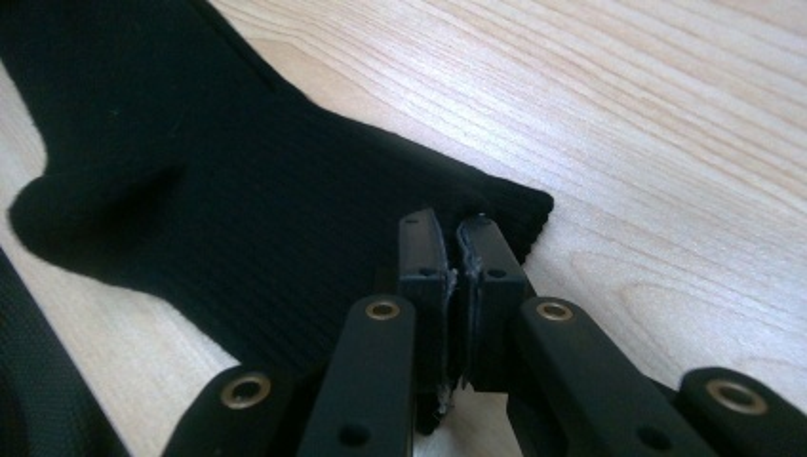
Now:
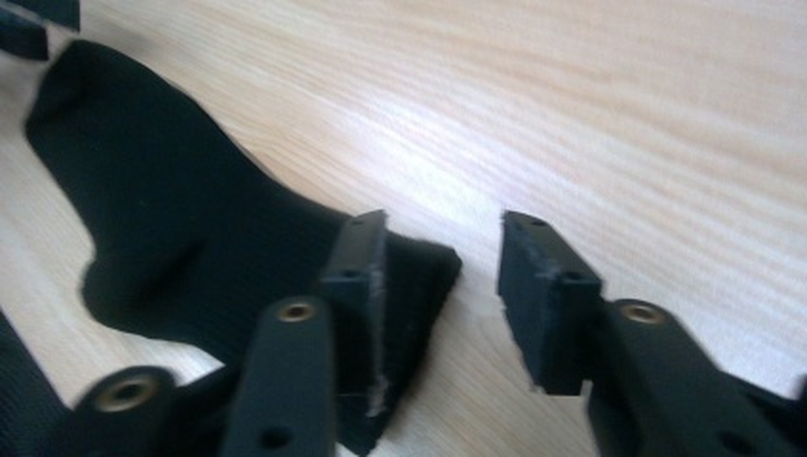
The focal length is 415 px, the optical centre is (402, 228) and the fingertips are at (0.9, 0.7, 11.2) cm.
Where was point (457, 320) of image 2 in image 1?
[541, 253]
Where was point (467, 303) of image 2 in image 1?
[556, 231]
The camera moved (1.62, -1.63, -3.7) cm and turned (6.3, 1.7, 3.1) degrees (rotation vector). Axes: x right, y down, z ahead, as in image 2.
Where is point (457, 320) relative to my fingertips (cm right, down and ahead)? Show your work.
In image 1: (541, 253)
Lens distortion: small
With the camera's turn undone = (541, 253) rotated by (-6.3, -1.7, -3.1) degrees = (531, 292)
Shift in x = 531 - 457 = 74 px
Pixels from centre = 531 - 402 = 129 px
Depth = (focal length × move right - pixels from centre × move ahead) / shift = (415 × 1.62 - 129 × (-3.7)) / 74 = (672.3 - (-477.3)) / 74 = 1149.6 / 74 = 15.5 cm
Right of the camera = (x - centre x) × depth / focal length = (457 - 402) × 15.5 / 415 = 2.1 cm
Down from the camera = (y - centre y) × depth / focal length = (320 - 228) × 15.5 / 415 = 3.4 cm
From the fingertips = (right, down, depth) - fingertips = (2.1, 3.4, 15.5) - (0.9, 0.7, 11.2) = (1.2, 2.7, 4.3) cm
Between the fingers? no
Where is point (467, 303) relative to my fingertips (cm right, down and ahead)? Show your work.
In image 1: (556, 231)
Lens distortion: small
With the camera's turn undone = (556, 231) rotated by (-6.3, -1.7, -3.1) degrees = (544, 269)
Shift in x = 544 - 467 = 77 px
Pixels from centre = 544 - 402 = 142 px
Depth = (focal length × move right - pixels from centre × move ahead) / shift = (415 × 1.62 - 142 × (-3.7)) / 77 = (672.3 - (-525.4)) / 77 = 1197.7 / 77 = 15.6 cm
Right of the camera = (x - centre x) × depth / focal length = (467 - 402) × 15.6 / 415 = 2.4 cm
Down from the camera = (y - centre y) × depth / focal length = (303 - 228) × 15.6 / 415 = 2.8 cm
From the fingertips = (right, down, depth) - fingertips = (2.4, 2.8, 15.6) - (0.9, 0.7, 11.2) = (1.5, 2.1, 4.4) cm
Between the fingers? no
